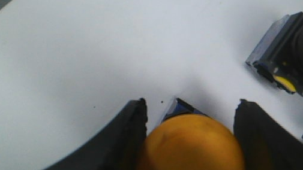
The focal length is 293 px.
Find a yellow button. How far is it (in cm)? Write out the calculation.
Position in the image: (191, 163)
Opposite edges: (138, 162), (243, 162)
Size in pixels = 243 - 138 = 105 px
True size: about 3.6 cm
Distance = focal length * true size / size in pixels = 293 * 3.6 / 105 = 10.0 cm
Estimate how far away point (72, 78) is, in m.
0.167
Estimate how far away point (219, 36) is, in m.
0.181
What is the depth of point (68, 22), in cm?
16.9
